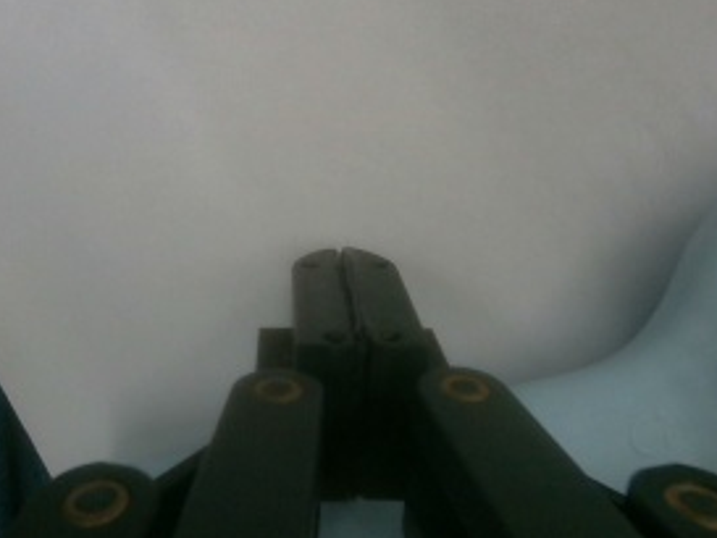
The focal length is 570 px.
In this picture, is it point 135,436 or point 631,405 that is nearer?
point 631,405

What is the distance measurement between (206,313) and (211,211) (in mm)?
21

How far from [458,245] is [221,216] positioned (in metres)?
0.048

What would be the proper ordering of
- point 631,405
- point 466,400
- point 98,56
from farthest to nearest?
point 98,56, point 631,405, point 466,400

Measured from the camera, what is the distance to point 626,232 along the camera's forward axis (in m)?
0.118

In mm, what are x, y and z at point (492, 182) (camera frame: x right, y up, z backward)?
(26, 17, -117)

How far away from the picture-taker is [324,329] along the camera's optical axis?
79 mm

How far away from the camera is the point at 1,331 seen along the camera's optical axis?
4.43 inches

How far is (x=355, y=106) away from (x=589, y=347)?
0.066m

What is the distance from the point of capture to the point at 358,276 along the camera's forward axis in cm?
8.8

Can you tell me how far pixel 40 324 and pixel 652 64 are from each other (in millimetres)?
134

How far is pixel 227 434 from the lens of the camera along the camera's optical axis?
0.062 meters

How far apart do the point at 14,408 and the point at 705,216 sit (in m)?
0.145

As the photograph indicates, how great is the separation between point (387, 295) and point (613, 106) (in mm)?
66

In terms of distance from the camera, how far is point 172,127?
0.373 feet

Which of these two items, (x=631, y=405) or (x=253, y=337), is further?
(x=253, y=337)

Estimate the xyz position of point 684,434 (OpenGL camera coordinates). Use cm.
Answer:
(4.8, -2.5, -9.2)

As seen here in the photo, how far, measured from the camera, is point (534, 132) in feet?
0.384

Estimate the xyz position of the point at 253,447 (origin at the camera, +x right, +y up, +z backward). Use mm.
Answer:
(-11, -19, -60)

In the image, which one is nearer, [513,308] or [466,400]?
[466,400]

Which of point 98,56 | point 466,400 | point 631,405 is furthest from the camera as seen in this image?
point 98,56

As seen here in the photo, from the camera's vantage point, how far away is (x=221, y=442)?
0.199 ft

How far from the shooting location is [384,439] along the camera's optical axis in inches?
3.15
